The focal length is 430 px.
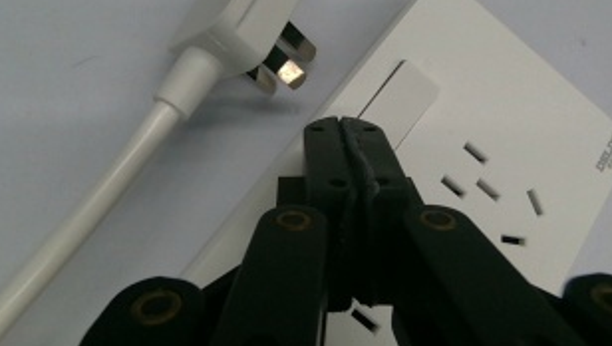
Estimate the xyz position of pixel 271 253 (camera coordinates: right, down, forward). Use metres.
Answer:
(-0.005, 0.012, 0.066)

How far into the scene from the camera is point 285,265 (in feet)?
0.210

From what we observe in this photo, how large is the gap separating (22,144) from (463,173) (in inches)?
4.98

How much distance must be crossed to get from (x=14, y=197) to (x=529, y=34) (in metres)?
0.185

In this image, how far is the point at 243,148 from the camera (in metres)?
0.136

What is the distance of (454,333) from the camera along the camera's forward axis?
58mm

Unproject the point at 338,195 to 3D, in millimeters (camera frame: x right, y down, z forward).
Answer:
(6, 4, 79)

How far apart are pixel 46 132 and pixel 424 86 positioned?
11.1 cm

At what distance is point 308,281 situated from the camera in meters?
0.061

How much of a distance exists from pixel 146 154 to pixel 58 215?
0.038 m

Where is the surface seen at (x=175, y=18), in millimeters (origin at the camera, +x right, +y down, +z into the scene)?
(-42, -50, 137)

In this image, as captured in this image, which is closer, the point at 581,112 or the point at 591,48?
the point at 581,112

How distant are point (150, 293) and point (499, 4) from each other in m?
0.164

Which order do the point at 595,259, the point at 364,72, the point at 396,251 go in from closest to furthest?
the point at 396,251 < the point at 364,72 < the point at 595,259

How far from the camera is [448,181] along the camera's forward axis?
0.400 feet

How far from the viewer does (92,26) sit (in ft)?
0.431

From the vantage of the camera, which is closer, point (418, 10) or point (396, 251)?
point (396, 251)

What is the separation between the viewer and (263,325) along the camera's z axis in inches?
2.15

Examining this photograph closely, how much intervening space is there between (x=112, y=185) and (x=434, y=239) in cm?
7.5

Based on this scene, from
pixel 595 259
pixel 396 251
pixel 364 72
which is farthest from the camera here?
pixel 595 259

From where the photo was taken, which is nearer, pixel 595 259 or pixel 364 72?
pixel 364 72

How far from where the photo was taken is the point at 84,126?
0.417 feet

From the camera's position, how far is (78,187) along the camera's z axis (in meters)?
0.125
